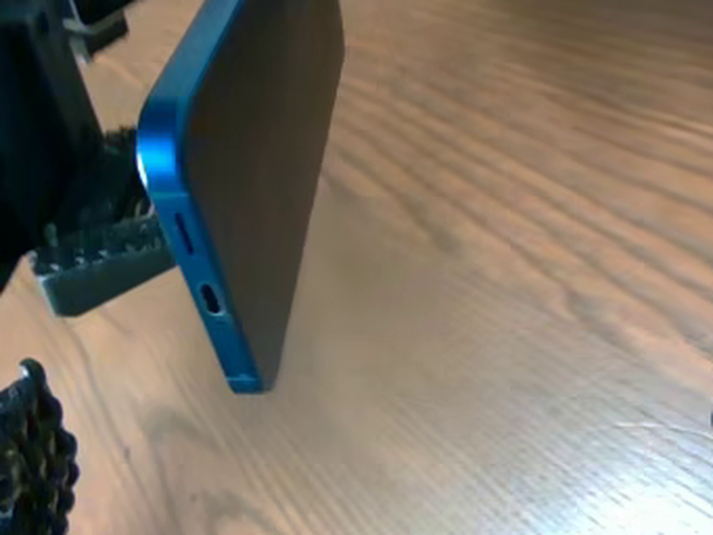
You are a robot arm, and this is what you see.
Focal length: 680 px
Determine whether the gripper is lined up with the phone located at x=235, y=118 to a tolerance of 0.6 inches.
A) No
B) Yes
A) No
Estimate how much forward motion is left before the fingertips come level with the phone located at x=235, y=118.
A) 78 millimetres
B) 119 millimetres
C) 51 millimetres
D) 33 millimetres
C) 51 millimetres
